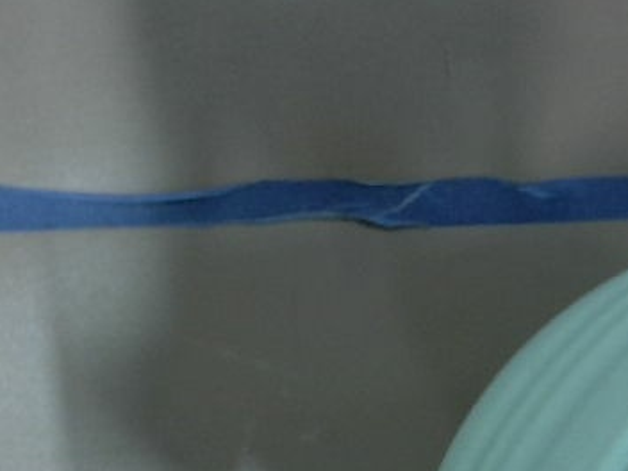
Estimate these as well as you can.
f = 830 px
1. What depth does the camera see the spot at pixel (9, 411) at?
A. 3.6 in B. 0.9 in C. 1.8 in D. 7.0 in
D. 7.0 in
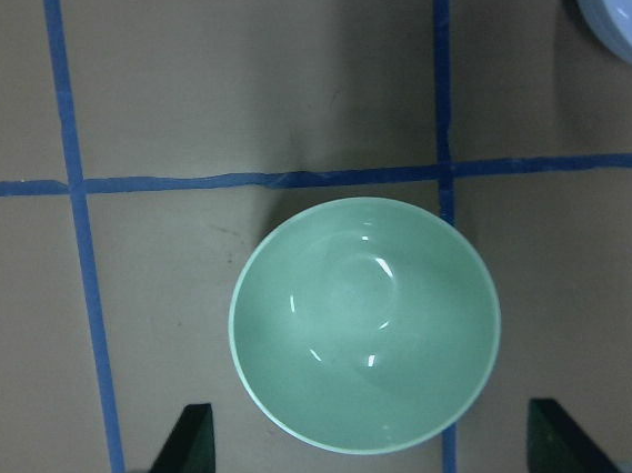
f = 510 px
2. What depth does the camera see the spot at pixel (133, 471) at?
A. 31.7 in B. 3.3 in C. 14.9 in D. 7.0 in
C. 14.9 in
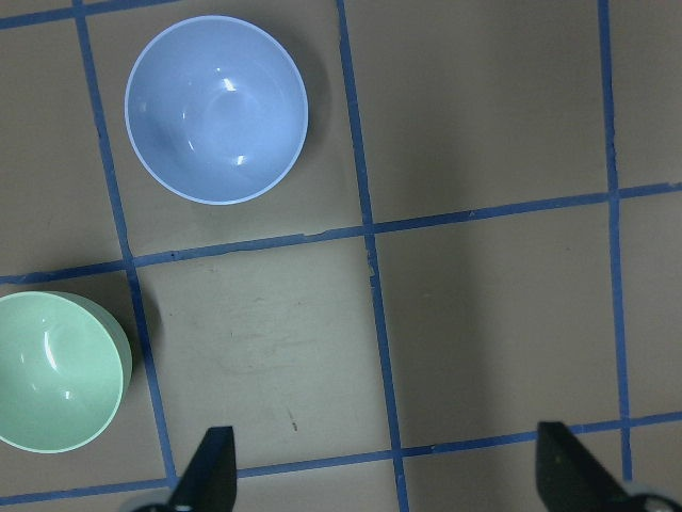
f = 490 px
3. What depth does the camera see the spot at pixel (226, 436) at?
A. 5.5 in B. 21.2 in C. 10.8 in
A. 5.5 in
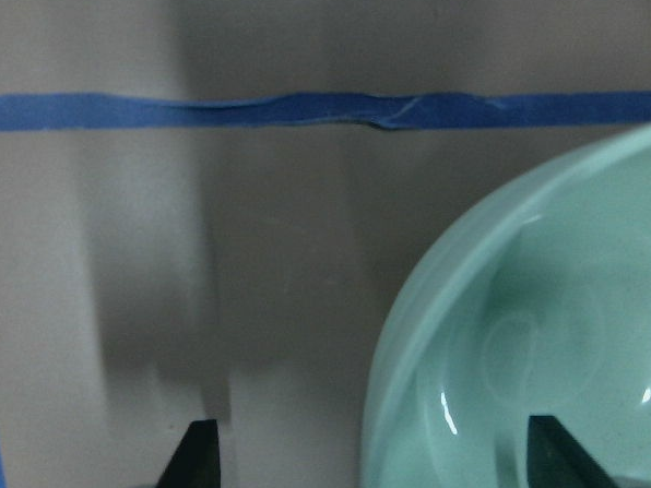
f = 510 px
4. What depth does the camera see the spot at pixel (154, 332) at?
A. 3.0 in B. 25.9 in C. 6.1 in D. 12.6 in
C. 6.1 in
